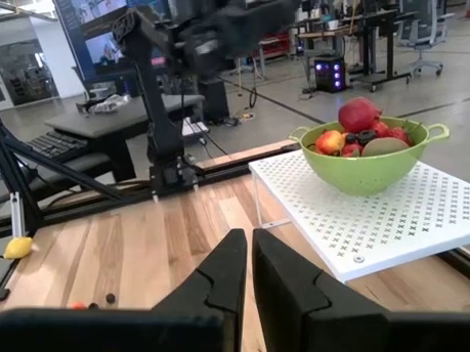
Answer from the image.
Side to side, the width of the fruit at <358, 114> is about 5.0 cm.
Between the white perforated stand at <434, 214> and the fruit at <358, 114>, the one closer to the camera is the white perforated stand.
